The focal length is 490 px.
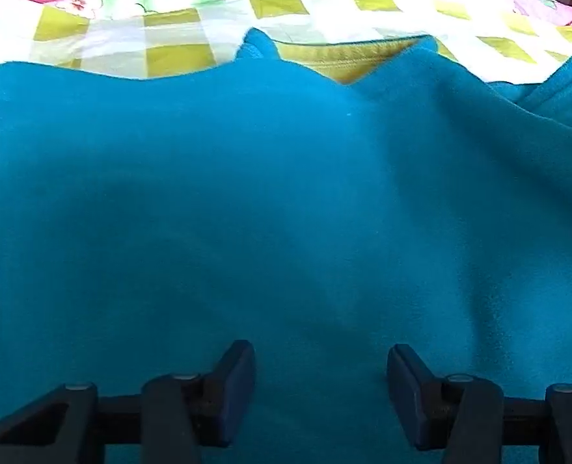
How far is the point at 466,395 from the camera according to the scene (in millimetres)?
92

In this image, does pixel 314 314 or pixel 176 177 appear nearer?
pixel 314 314

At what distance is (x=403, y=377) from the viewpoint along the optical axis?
0.383 ft

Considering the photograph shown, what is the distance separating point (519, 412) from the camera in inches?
3.46

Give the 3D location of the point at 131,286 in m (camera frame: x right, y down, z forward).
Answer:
(-0.057, 0.020, 0.171)

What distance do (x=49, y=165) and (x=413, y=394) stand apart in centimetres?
17.0

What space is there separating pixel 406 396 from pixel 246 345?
0.152 feet

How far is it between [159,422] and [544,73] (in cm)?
47.8

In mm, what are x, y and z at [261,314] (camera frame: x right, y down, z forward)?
(-9, 29, 170)

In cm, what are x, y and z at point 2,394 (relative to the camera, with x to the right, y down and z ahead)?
(-9.3, 5.2, 13.2)

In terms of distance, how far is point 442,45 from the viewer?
0.426 metres

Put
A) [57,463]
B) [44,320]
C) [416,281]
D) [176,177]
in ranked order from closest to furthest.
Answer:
[57,463] → [44,320] → [416,281] → [176,177]

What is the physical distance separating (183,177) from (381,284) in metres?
0.094

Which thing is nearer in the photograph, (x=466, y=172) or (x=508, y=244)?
(x=508, y=244)

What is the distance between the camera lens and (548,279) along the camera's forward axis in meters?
0.174

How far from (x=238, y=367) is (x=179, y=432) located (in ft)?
0.136

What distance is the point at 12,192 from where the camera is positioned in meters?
0.176

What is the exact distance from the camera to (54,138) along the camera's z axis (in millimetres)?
201

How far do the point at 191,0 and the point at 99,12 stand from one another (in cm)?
9.9

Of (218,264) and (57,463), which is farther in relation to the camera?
(218,264)

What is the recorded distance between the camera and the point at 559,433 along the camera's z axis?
0.071 metres

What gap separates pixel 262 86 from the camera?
9.80 inches

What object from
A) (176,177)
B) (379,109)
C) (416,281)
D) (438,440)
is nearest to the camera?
(438,440)
